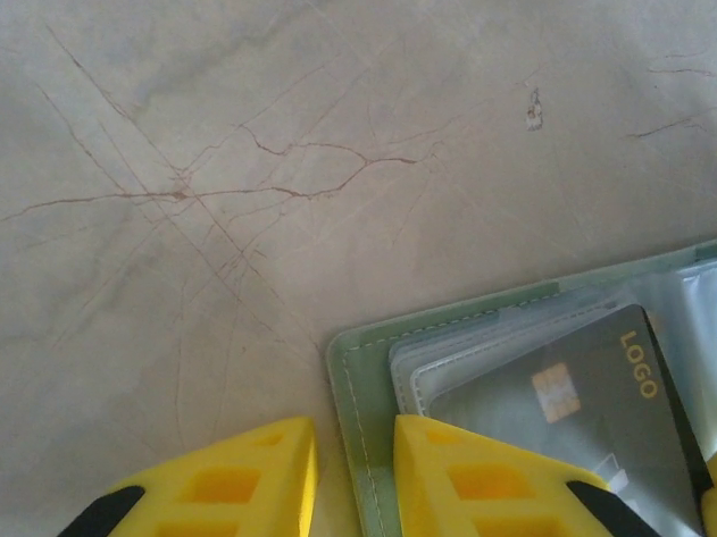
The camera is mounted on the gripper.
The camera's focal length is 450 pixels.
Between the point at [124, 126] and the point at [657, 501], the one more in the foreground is the point at [124, 126].
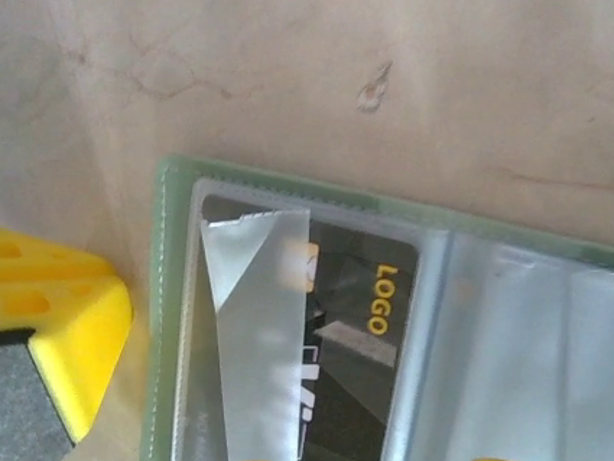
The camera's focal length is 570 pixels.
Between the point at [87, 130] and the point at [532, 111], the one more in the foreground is the point at [532, 111].
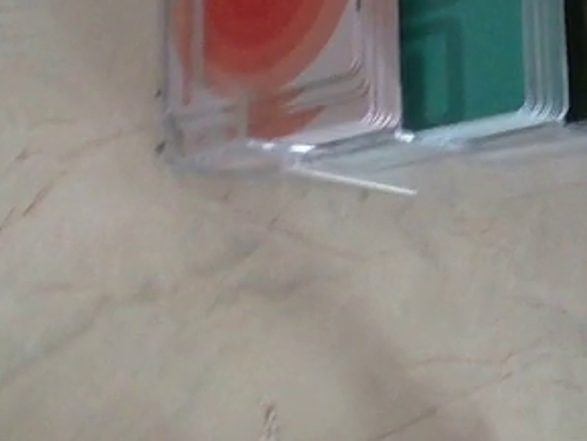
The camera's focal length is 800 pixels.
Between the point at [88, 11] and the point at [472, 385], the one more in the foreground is the point at [88, 11].
